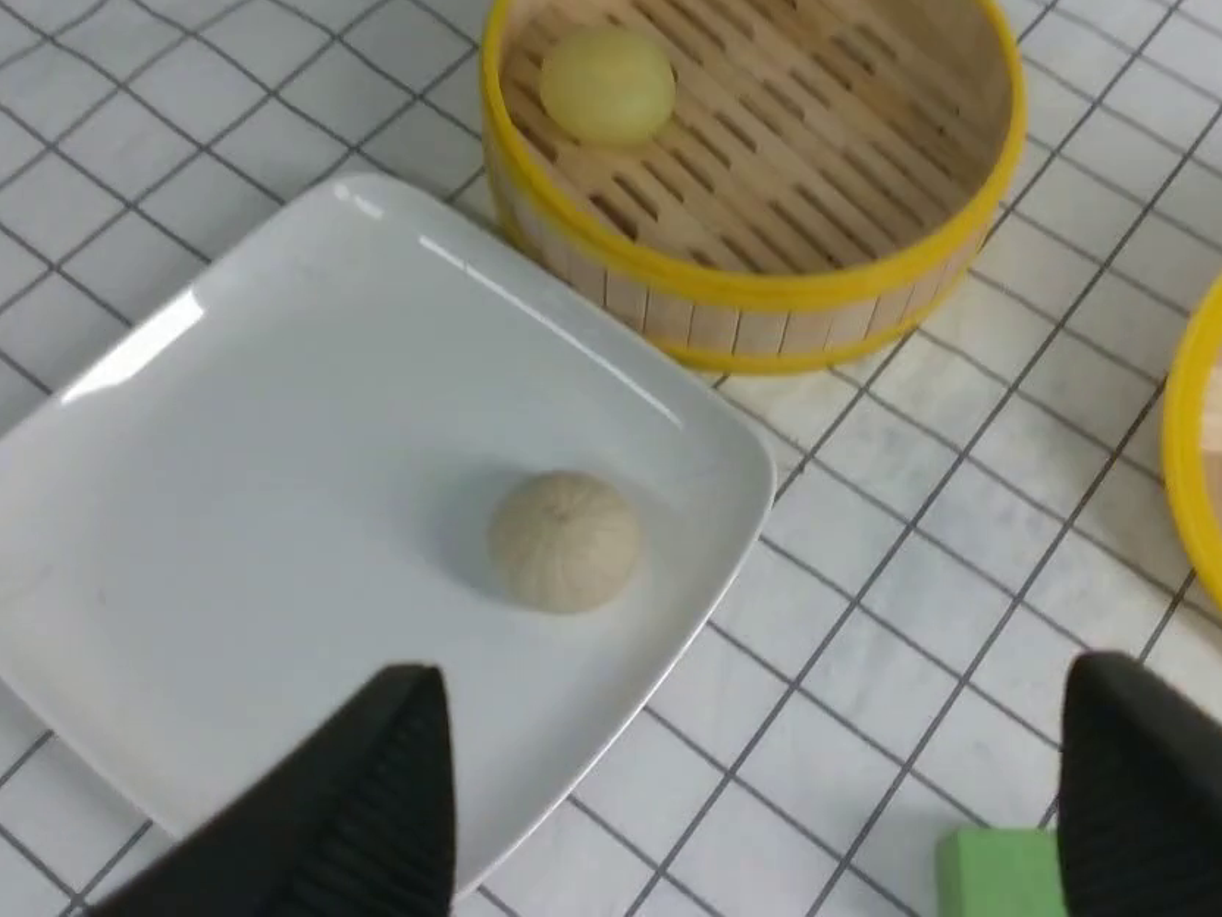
If a lidar swept both from the same distance, which of the yellow bun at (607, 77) or the plate at (203, 547) would it hit with more beams? Format: JSON
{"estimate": "the plate"}
From a fixed spot the same distance from both, which of the plate at (203, 547) or the yellow bun would need less zoom to fill the frame? Format: JSON
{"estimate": "the plate"}
Which side of the plate at (203, 547) do I nudge, left or right, so it ends up farther from the middle of the image? Format: JSON
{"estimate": "right"}
